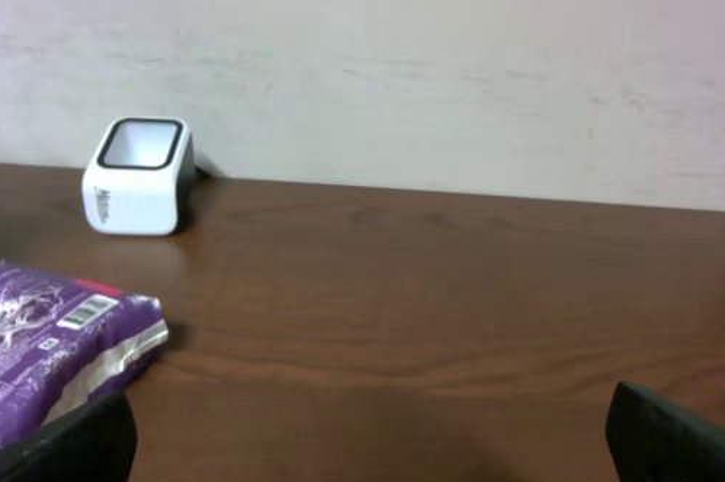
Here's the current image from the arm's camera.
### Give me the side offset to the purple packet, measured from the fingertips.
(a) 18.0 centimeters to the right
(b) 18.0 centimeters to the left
b

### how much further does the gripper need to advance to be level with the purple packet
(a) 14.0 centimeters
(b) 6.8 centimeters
a

